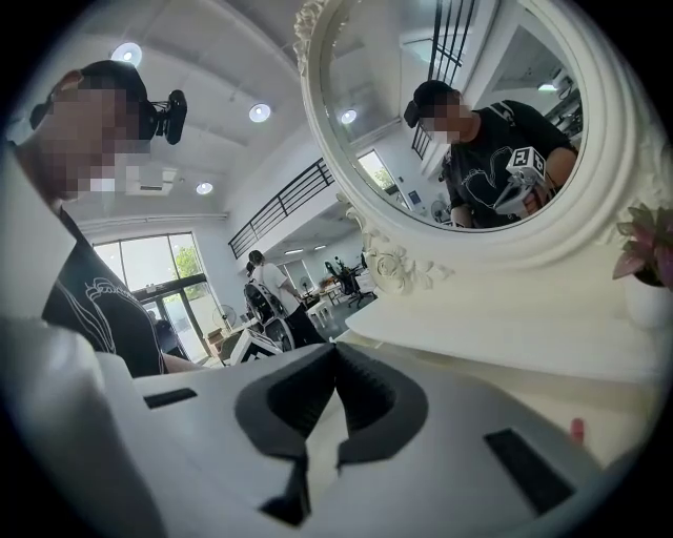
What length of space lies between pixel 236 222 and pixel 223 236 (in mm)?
847

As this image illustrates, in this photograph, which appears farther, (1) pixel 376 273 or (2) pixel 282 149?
(2) pixel 282 149

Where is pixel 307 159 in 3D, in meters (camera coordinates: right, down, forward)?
(-0.784, -2.848, 3.785)

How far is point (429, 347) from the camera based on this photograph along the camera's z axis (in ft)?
0.59

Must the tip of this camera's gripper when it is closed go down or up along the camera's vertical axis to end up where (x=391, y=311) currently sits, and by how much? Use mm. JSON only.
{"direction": "down", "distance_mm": 55}

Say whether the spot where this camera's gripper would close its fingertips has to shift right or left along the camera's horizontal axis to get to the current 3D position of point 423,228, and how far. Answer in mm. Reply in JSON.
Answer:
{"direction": "right", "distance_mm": 155}

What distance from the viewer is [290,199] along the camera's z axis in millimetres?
4206

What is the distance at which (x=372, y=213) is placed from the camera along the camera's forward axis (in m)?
0.32

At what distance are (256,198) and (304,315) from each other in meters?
4.60

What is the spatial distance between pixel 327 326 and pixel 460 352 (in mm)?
2910

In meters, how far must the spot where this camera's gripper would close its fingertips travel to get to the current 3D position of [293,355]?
0.03

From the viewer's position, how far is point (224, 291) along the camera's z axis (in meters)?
4.66

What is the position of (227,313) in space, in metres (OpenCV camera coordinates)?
(-3.533, 1.593, 4.436)

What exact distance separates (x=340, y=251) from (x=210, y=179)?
16.971 feet

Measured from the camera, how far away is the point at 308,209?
13.393 ft

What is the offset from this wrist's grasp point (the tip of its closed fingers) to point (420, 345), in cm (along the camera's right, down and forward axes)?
(12.5, 6.2, 8.9)

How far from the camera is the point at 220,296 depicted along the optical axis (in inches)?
176.42

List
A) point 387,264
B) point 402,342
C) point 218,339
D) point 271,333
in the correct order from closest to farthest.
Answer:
point 402,342 < point 387,264 < point 271,333 < point 218,339

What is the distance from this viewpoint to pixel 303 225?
14.038 ft

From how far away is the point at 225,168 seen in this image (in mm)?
4048

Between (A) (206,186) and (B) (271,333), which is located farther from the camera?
(A) (206,186)

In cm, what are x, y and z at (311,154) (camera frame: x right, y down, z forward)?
(-66.5, -293.5, 372.3)

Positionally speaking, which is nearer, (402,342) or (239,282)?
(402,342)

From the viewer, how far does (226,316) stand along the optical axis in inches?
172.06

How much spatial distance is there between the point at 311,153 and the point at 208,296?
5344mm

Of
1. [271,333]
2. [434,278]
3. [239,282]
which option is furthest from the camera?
[239,282]

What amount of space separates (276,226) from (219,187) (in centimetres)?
286.6
